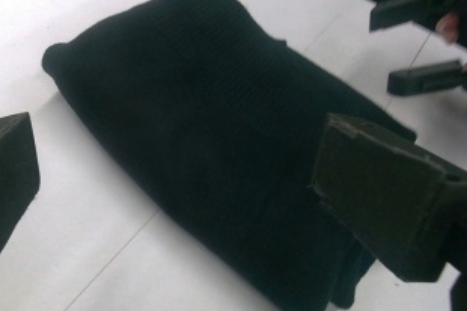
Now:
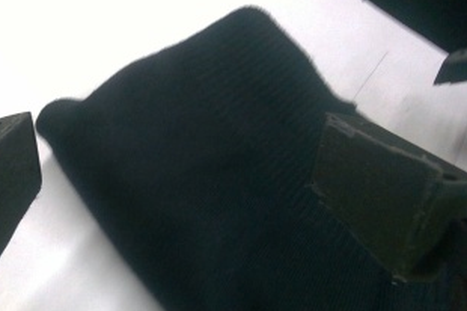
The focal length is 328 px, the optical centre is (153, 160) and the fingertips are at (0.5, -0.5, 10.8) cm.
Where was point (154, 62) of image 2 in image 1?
[127, 16]
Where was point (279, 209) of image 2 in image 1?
[221, 110]
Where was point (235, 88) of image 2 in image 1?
[189, 32]
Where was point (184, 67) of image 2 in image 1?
[150, 19]
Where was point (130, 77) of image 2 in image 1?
[108, 27]
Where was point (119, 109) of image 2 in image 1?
[100, 48]
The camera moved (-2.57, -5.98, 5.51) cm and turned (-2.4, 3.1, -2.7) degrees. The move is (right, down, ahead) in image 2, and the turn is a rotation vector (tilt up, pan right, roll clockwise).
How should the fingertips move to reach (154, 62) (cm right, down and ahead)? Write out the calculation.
Match in image 1: (127, 16)
Lens distortion: small
With the camera's turn undone = (127, 16) rotated by (2.4, -3.1, 2.7) degrees = (116, -3)
Shift in y = -3 - 62 = -65 px
Pixels from centre = -3 - 160 = -163 px
Depth = (focal length * move down - pixels from centre * move ahead) / shift = (328 * (-5.98) - (-163) * 5.51) / (-65) = (-1961.44 - (-898.13)) / (-65) = -1063.31 / (-65) = 16.4 cm
Right of the camera = (x - centre x) * depth / focal length = (154 - 153) * 16.4 / 328 = 0.0 cm
Down from the camera = (y - centre y) * depth / focal length = (62 - 160) * 16.4 / 328 = -4.9 cm
Offset = (right, down, depth) - fingertips = (0.0, -4.9, 16.4) - (0.5, -0.5, 10.8) = (-0.5, -4.4, 5.6) cm
Between the fingers? no
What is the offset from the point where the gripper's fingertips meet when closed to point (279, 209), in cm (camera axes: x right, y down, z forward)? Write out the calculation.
Match in image 1: (221, 110)
Lens distortion: small
With the camera's turn undone = (221, 110) rotated by (2.4, -3.1, 2.7) degrees = (206, 99)
Shift in y = 99 - 209 = -110 px
Pixels from centre = 99 - 160 = -61 px
Depth = (focal length * move down - pixels from centre * move ahead) / shift = (328 * (-5.98) - (-61) * 5.51) / (-110) = (-1961.44 - (-336.11)) / (-110) = -1625.33 / (-110) = 14.8 cm
Right of the camera = (x - centre x) * depth / focal length = (279 - 153) * 14.8 / 328 = 5.7 cm
Down from the camera = (y - centre y) * depth / focal length = (209 - 160) * 14.8 / 328 = 2.2 cm
Offset = (right, down, depth) - fingertips = (5.7, 2.2, 14.8) - (0.5, -0.5, 10.8) = (5.2, 2.7, 4.0) cm
Between the fingers? no
